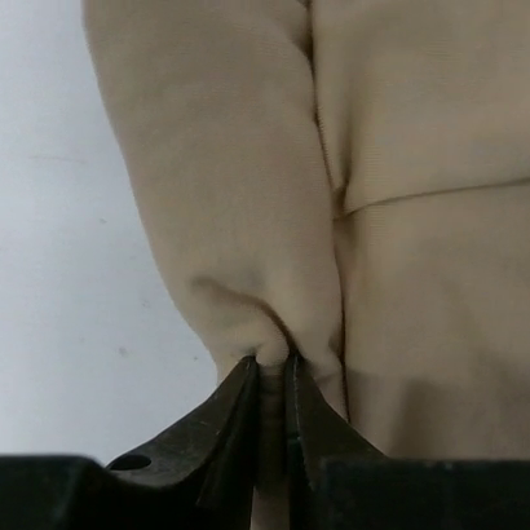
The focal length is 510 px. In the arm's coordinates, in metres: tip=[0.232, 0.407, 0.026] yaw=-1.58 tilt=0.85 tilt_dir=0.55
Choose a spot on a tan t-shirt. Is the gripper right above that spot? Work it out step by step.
Tan t-shirt: pixel (270, 194)
Spot straight below the gripper: (294, 361)
Gap right in the picture ≈ 0.006 m (as if seen from straight overhead; perspective puts the point's pixel left of the landing spot)
Gap up in the picture ≈ 0.050 m
Picture right, in the arm's axes = (cos(yaw), sin(yaw)) = (cos(-1.58), sin(-1.58)) = (-0.009, -1.000)
Picture up, in the arm's axes = (-sin(yaw), cos(yaw)) = (1.000, -0.009)
Move = gap right × picture right + gap up × picture up = 0.006 × (-0.009, -1.000) + 0.050 × (1.000, -0.009) = (0.050, -0.006) m
Target = tip + move = (0.232, 0.407) + (0.050, -0.006) = (0.282, 0.401) m
Length of the move = √(0.050² + (-0.006)²) = 0.050 m
Lined up (within 0.02 m)? 0.050 ≥ 0.02, so no
